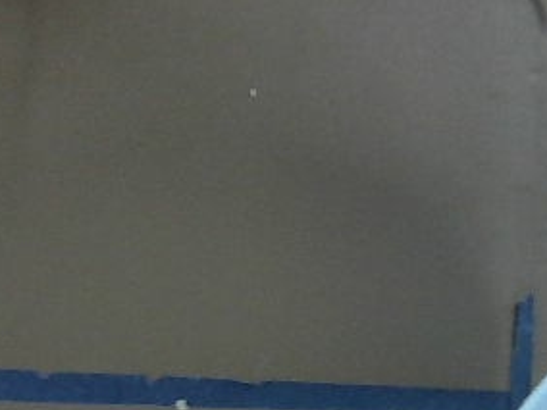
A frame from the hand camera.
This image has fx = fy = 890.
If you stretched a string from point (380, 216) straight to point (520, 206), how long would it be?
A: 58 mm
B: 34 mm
A
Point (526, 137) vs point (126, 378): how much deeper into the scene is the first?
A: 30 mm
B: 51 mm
B
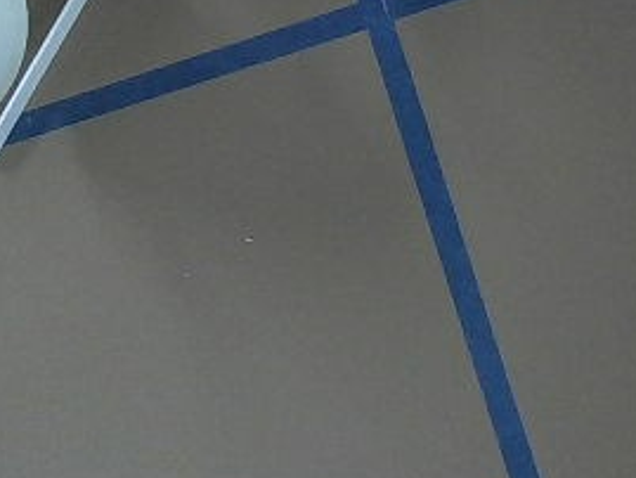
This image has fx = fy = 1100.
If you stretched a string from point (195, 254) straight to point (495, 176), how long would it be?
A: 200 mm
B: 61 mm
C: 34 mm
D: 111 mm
D
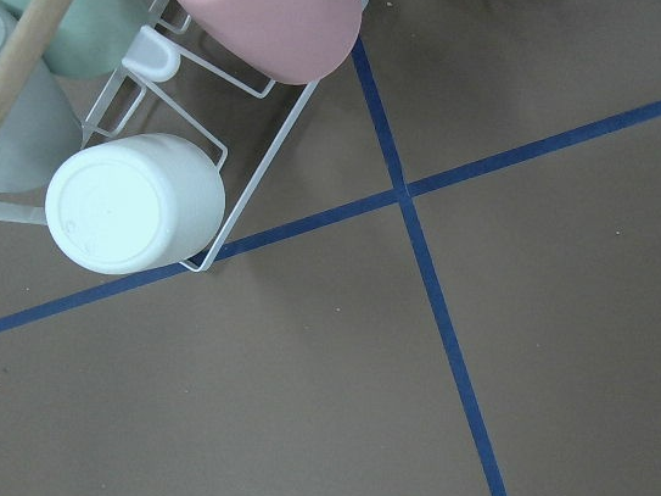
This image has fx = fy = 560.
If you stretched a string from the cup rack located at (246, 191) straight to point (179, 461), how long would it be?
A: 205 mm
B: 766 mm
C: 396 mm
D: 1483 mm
A
